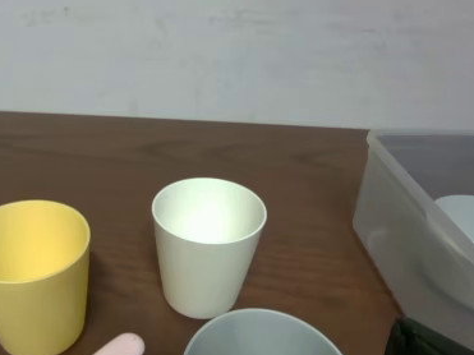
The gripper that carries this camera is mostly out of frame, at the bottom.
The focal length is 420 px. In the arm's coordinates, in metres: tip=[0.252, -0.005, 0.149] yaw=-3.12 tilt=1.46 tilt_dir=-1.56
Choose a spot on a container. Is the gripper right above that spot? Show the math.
Container: pixel (452, 290)
Spot straight below the gripper: below the image
Gap right in the image ≈ 0.178 m
Gap up in the image ≈ 0.121 m
Image right, in the arm's axes = (cos(yaw), sin(yaw)) = (cos(-3.12), sin(-3.12)) = (-1.000, -0.022)
Image up, in the arm's axes = (-sin(yaw), cos(yaw)) = (0.022, -1.000)
Move = gap right · image right + gap up · image up = 0.178 · (-1.000, -0.022) + 0.121 · (0.022, -1.000) = (-0.175, -0.125) m
Target = tip + move = (0.252, -0.005) + (-0.175, -0.125) = (0.077, -0.130) m
Length of the move = √((-0.175)² + (-0.125)²) = 0.215 m
Lined up (within 0.02 m)? 0.215 ≥ 0.02, so no
